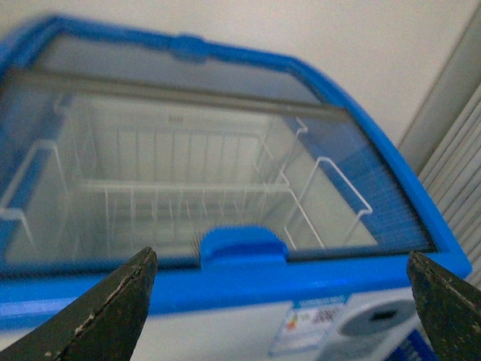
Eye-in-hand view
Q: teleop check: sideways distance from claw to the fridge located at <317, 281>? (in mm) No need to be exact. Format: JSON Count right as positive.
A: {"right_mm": 49}
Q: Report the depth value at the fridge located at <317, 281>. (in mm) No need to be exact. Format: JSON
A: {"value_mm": 283}
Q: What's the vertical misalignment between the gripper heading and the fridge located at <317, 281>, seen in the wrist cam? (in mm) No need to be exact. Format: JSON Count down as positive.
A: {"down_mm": 139}
